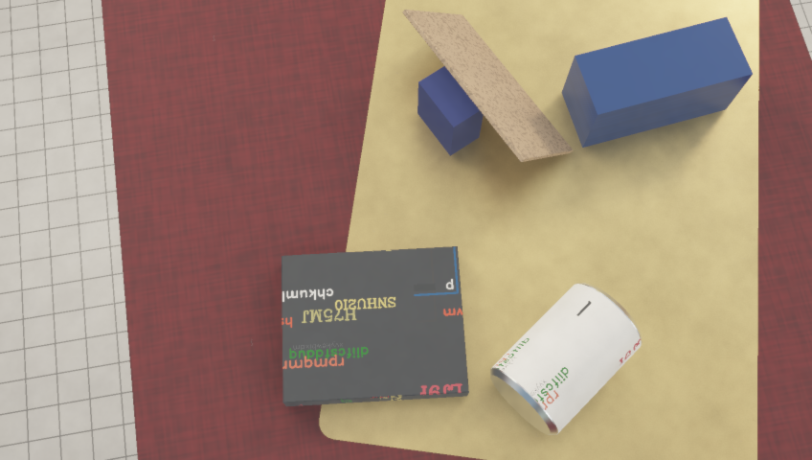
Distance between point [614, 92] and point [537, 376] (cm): 26.0 centimeters
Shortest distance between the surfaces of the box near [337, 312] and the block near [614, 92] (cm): 15.9 centimeters
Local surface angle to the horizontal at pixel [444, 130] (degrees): 90°
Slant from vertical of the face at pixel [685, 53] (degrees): 90°
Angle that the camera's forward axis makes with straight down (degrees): 19°
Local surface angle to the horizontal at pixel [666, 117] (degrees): 90°
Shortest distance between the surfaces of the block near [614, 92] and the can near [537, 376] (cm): 14.4 centimeters
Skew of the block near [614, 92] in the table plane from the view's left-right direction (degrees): 16°
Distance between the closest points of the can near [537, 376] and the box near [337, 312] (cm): 1.9 centimeters
